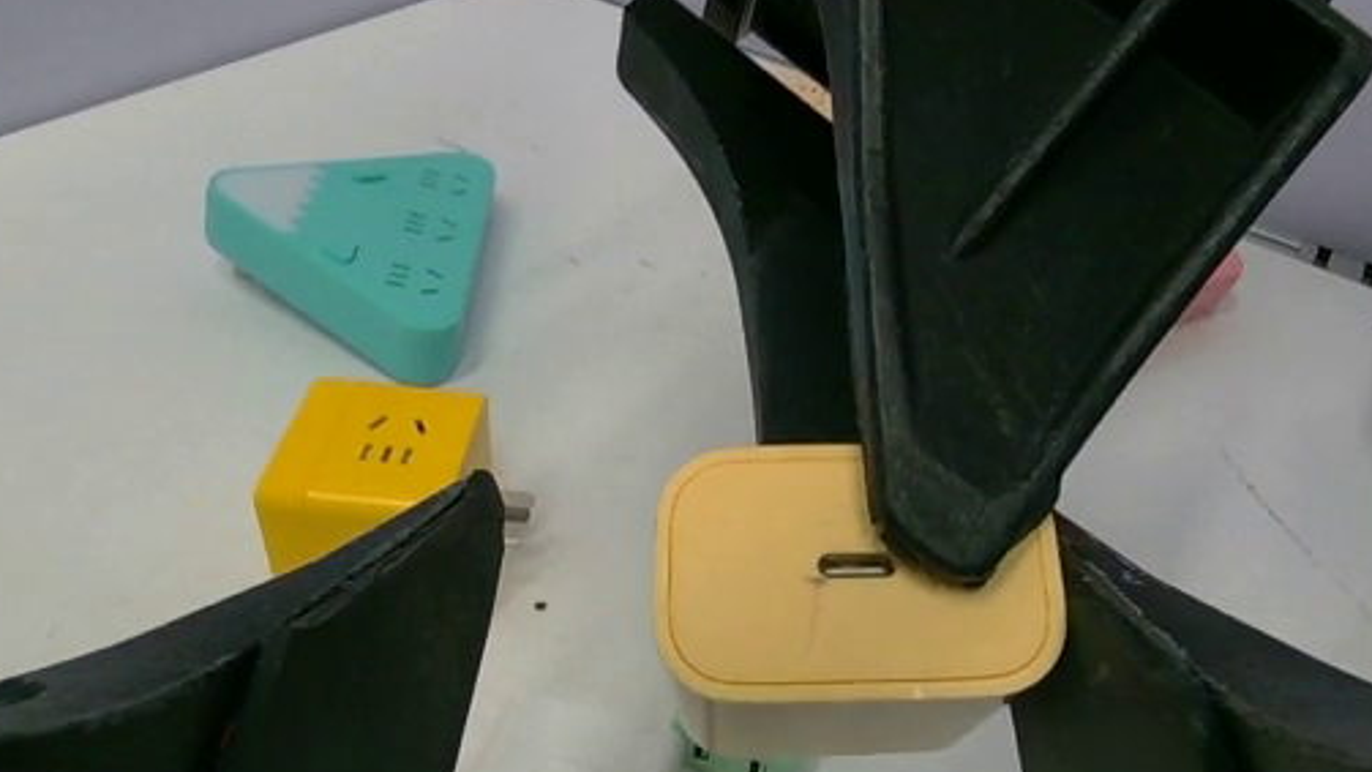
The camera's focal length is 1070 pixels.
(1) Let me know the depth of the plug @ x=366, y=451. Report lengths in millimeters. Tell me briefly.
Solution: The depth is 336 mm.
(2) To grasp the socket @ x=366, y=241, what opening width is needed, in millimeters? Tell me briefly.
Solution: That'd be about 102 mm.
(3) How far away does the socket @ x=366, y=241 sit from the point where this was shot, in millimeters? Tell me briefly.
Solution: 460 mm or so.
